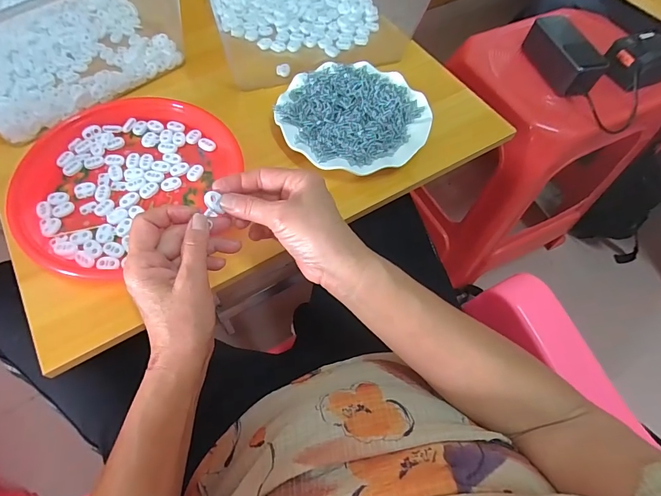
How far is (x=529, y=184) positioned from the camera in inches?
25.61

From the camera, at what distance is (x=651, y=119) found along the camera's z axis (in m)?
0.689

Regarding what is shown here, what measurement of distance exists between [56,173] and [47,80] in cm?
15.6

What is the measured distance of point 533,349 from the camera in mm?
387

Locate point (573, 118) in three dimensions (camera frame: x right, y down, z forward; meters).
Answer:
(0.359, -0.193, 0.597)

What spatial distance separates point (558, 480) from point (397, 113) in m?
0.395

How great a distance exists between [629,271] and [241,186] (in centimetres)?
106.4

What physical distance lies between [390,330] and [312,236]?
10.3 centimetres

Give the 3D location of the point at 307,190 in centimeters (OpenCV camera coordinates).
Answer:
(-2.0, -4.7, 30.9)

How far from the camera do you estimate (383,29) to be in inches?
23.22

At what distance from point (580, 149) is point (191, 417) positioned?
0.657m

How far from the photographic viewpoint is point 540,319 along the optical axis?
0.392 metres

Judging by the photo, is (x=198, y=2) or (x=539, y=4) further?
(x=539, y=4)

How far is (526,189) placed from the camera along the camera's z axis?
2.154 feet

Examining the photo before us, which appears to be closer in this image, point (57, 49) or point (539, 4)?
point (57, 49)

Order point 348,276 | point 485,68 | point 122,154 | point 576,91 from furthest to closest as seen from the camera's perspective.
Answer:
1. point 485,68
2. point 576,91
3. point 122,154
4. point 348,276

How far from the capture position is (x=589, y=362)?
1.250 ft

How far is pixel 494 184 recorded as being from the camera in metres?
0.684

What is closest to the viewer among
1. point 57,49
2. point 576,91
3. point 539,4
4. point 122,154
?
point 122,154

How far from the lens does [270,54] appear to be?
54.3 cm

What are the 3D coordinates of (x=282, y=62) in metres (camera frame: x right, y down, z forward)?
(-0.069, -0.262, 0.537)

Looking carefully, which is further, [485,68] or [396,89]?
[485,68]

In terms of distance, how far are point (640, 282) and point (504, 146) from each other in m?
0.657
